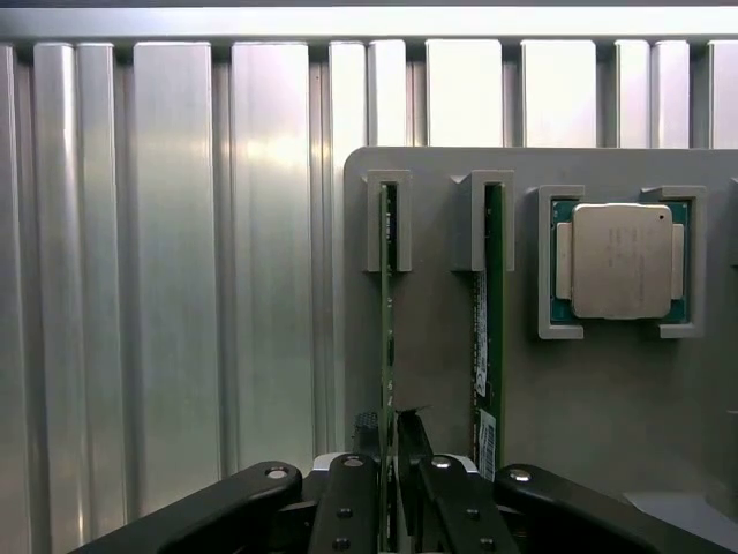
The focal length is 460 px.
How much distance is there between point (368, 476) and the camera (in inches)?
3.90

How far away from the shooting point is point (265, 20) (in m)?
0.184

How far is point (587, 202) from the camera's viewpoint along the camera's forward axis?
180 mm

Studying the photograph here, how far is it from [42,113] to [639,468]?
28.4 cm

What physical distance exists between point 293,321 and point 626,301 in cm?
12.9

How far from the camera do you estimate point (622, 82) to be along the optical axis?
18.9 cm

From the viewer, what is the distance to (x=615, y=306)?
168 millimetres

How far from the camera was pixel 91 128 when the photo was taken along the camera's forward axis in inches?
7.21

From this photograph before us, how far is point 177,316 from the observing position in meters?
0.186

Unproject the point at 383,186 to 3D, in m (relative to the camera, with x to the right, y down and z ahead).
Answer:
(0.005, -0.033, 0.156)

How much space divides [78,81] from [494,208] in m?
0.173

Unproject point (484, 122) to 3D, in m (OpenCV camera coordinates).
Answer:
(0.048, -0.066, 0.187)

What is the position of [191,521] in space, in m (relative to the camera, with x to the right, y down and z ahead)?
(-0.030, 0.041, 0.078)

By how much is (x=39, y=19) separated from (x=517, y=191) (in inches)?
8.03

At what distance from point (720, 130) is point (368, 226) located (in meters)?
0.156

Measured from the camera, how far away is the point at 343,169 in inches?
7.21

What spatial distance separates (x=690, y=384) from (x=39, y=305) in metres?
0.270

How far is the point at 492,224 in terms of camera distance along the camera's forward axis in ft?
0.517
